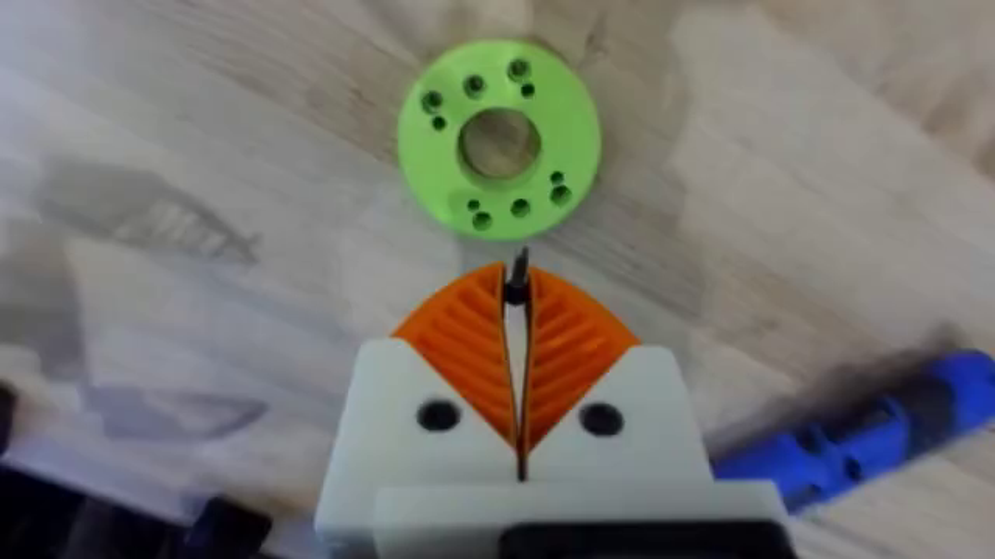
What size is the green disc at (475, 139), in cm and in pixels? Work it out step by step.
Actual size ≈ 9.1 cm
Opposite edges: (398, 139), (600, 139)
Apparent size = 600 − 398 = 202 px
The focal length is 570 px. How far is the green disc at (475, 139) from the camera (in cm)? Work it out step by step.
Distance = focal length × actual size ÷ apparent size = 570 × 9.1 ÷ 202 = 25.7 cm
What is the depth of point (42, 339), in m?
0.34
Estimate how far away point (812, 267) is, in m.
0.30
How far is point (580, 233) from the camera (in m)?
0.30
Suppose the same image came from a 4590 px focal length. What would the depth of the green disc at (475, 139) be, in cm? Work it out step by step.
Distance = focal length × actual size ÷ apparent size = 4590 × 9.1 ÷ 202 = 206.8 cm
